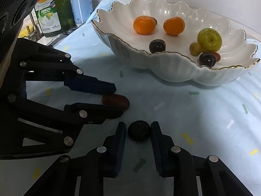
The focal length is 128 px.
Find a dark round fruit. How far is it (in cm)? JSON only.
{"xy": [139, 131], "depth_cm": 11.7}
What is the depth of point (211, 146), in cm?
11.2
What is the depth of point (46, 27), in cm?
26.3
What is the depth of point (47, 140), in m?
0.065
